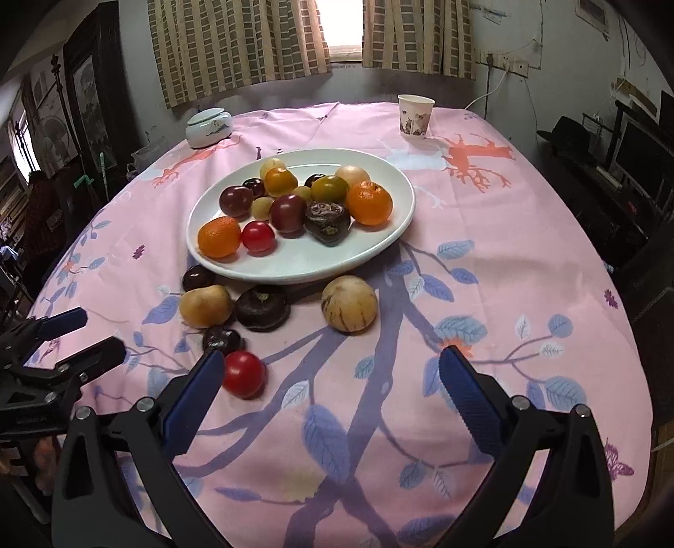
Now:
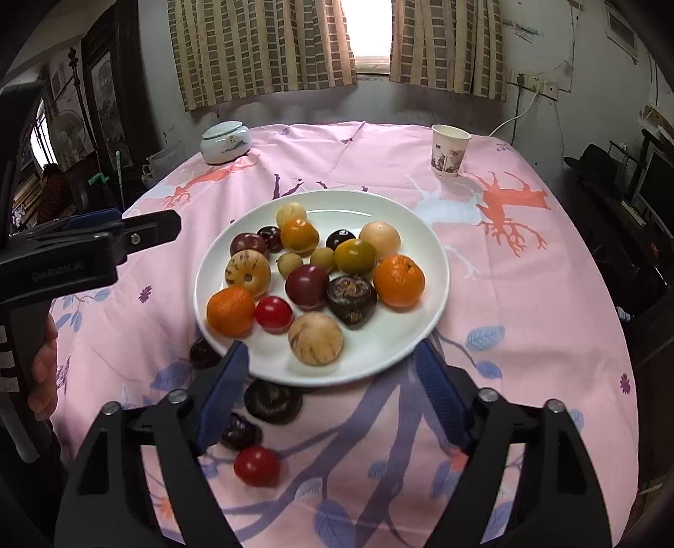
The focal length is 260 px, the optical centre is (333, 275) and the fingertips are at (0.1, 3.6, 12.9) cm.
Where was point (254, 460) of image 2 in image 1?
[239, 364]
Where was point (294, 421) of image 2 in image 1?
[279, 328]
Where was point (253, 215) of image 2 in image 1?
[238, 172]
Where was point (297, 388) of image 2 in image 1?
[283, 289]
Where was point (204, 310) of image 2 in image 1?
[195, 239]
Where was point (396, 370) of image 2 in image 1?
[373, 275]
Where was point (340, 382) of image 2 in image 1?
[320, 279]
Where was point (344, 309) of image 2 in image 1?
[321, 224]
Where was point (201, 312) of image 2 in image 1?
[193, 242]
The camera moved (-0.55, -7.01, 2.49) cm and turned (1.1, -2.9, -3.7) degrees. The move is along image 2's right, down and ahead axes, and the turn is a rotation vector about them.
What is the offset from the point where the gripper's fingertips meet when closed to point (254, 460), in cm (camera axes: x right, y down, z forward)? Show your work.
Same point in image 1: (239, 364)
Lens distortion: too large to triangulate
Depth ≈ 13.7 cm
Right of the camera ≈ -5.3 cm
Down from the camera ≈ 12.5 cm
Offset = (right, down, depth) - fingertips = (-5.3, 12.5, 13.7) - (0.1, 3.6, 12.9) = (-5.4, 8.9, 0.8) cm
If I closed now, would that point be between the fingertips? no
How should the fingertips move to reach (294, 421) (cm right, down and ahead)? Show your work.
Same point in image 1: (279, 328)
Lens distortion: too large to triangulate
Depth ≈ 17.8 cm
Right of the camera ≈ -3.1 cm
Down from the camera ≈ 11.4 cm
Offset = (right, down, depth) - fingertips = (-3.1, 11.4, 17.8) - (0.1, 3.6, 12.9) = (-3.2, 7.8, 4.9) cm
If I closed now, would that point be between the fingertips? no
